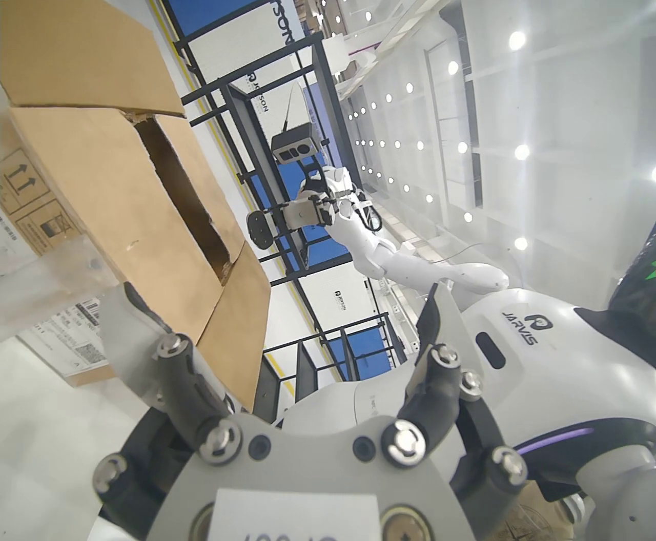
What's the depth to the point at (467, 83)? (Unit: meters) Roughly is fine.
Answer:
4.16 m, roughly.
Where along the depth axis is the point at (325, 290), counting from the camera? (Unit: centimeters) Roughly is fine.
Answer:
Looks like 369 cm.
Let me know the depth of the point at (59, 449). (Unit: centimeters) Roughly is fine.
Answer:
It's 22 cm away.
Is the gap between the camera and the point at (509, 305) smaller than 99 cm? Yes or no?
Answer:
Yes.
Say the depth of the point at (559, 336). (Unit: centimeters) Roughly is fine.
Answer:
Close to 31 cm.
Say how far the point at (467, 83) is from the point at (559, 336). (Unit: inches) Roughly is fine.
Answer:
Roughly 227 in in a straight line.
